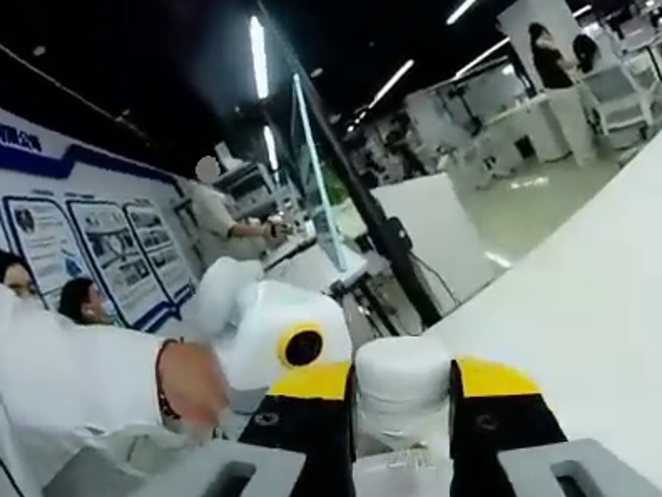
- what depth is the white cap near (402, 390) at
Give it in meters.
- Approximately 0.104 m.
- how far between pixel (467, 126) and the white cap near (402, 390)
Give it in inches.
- 205.2 in or so.
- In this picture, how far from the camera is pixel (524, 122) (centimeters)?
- Pixel (524, 122) sits about 360.1 cm away.
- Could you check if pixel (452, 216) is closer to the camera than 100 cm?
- no
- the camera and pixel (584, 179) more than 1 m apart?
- yes
